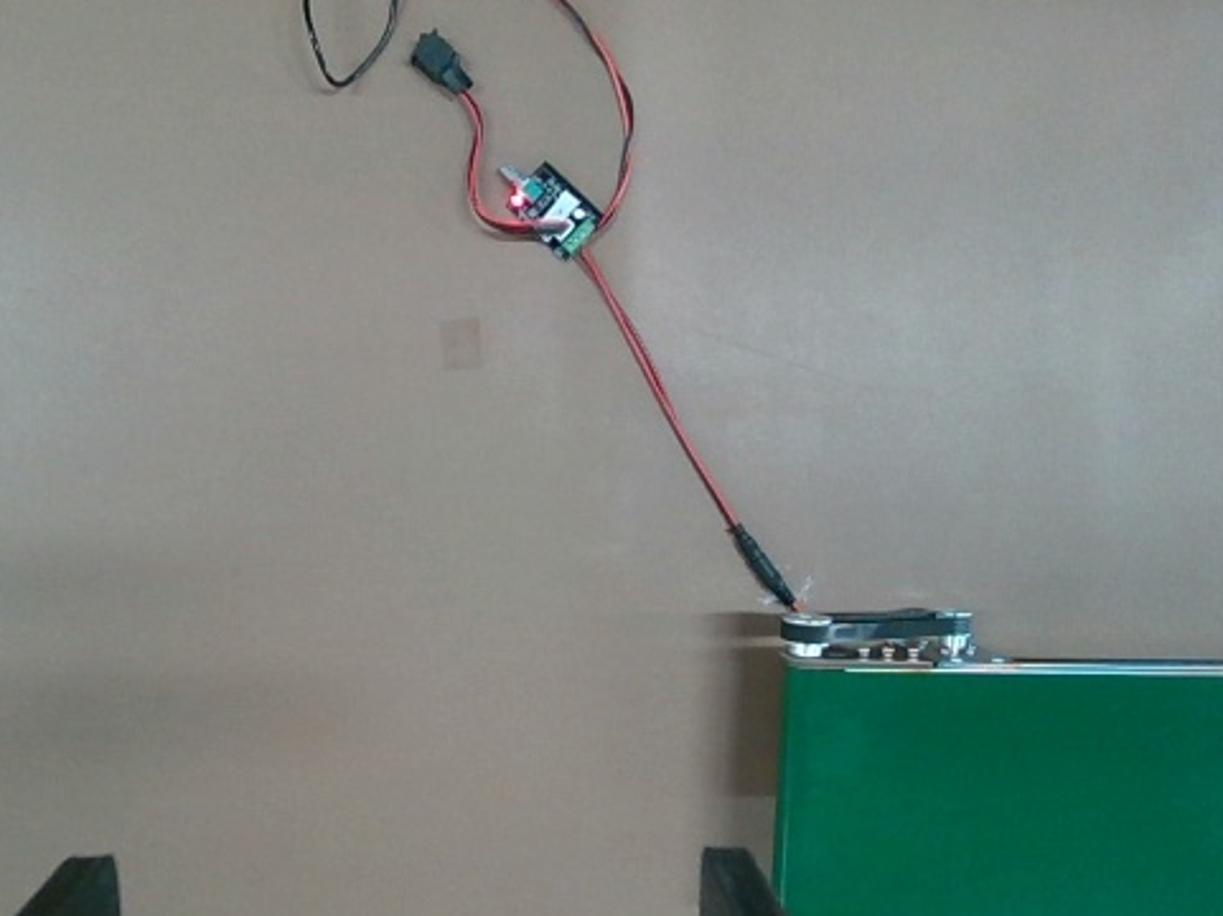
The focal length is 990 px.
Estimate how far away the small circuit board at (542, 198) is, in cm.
59.0
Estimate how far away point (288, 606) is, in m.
0.599
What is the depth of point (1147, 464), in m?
0.614
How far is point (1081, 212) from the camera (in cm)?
59.8
